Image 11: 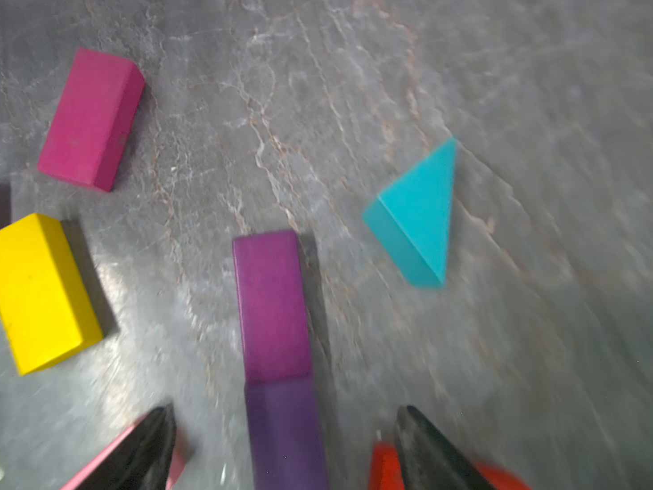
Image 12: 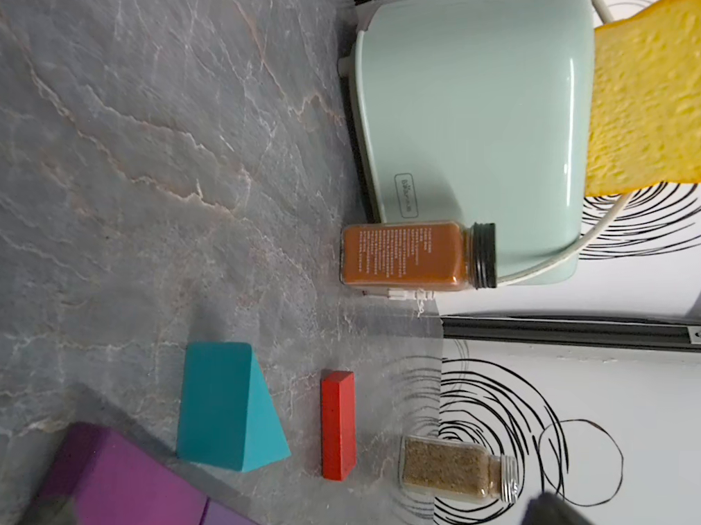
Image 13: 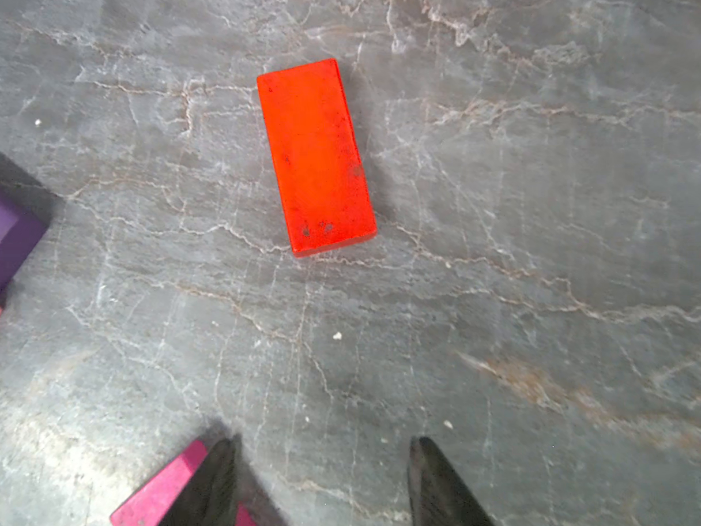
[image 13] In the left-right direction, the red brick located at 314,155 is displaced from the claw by 0.004 meters left.
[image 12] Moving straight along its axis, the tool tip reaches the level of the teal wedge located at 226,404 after 0.066 meters.
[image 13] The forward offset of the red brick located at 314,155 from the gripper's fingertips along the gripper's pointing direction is 0.067 meters.
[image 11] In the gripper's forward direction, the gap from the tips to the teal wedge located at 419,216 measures 0.048 meters.
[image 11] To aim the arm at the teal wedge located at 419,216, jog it 0.052 meters right and 0.047 meters up.
